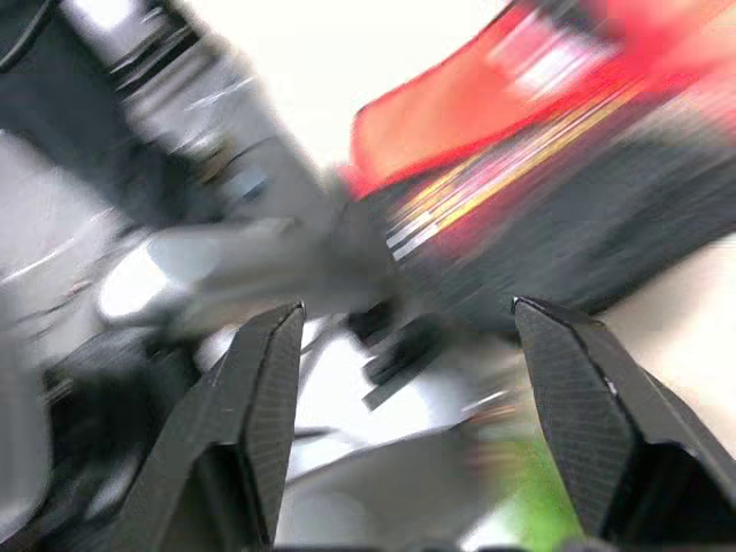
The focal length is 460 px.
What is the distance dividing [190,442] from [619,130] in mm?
159

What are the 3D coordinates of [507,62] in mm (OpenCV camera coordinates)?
(61, -90, 189)

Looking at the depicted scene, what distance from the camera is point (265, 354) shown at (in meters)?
0.075

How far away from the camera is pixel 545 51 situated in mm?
183

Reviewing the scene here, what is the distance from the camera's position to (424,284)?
0.552 feet

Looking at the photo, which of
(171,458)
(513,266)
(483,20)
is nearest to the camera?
(171,458)

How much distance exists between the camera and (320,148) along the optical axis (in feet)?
0.707

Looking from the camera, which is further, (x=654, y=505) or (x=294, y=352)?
(x=294, y=352)

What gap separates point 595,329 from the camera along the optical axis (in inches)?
3.12

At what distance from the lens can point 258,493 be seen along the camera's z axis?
0.218ft

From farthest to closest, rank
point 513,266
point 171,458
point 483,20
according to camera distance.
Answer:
point 483,20, point 513,266, point 171,458

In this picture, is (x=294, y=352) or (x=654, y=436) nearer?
(x=654, y=436)

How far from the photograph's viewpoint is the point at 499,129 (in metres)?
0.178

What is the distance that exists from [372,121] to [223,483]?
178 mm

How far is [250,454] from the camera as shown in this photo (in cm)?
6.4

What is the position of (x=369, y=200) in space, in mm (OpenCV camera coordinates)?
(3, -32, 192)

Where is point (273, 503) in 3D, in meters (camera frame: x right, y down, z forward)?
(-0.015, 0.038, 0.075)

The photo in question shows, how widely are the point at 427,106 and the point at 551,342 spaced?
0.466 ft

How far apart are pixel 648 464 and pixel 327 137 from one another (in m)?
0.188

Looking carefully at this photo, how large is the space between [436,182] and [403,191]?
1.4 centimetres

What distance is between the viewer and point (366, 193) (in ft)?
0.637

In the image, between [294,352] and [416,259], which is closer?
[294,352]
